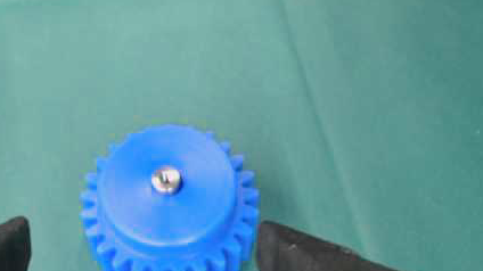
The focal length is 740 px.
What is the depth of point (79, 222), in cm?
35.8
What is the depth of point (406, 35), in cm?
39.9
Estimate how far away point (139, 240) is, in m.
0.30
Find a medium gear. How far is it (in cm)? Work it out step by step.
Location: (169, 212)
Endpoints: (80, 215), (258, 215)
Apparent span = 258 − 80 = 178 px
Actual span ≈ 7.8 cm
Depth = focal length × actual span / apparent span = 740 × 7.8 / 178 = 32.4 cm
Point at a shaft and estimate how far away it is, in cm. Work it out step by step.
Location: (165, 179)
Endpoints: (152, 180), (181, 180)
Apparent span = 181 − 152 = 29 px
Actual span ≈ 1.2 cm
Depth = focal length × actual span / apparent span = 740 × 1.2 / 29 = 30.6 cm
